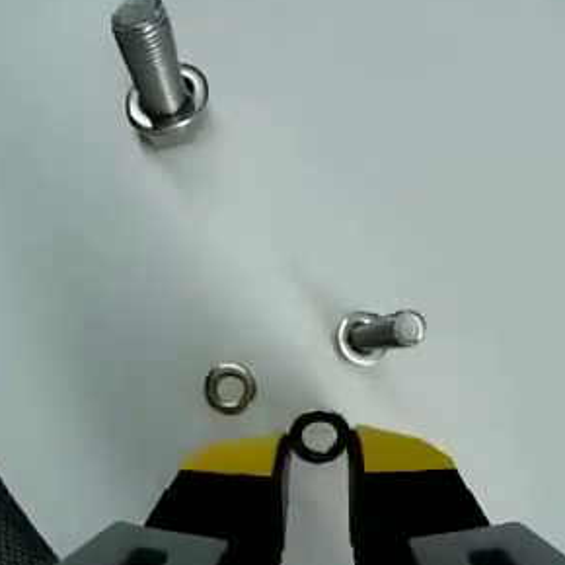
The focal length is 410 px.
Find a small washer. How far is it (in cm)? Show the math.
Location: (228, 369)
Edges: (205, 388), (256, 388)
Apparent span = 256 − 205 = 51 px
Real span ≈ 1.9 cm
Depth = focal length × real span / apparent span = 410 × 1.9 / 51 = 15.3 cm
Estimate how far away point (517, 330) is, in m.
0.16
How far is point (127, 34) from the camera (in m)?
0.11
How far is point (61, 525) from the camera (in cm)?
12.6
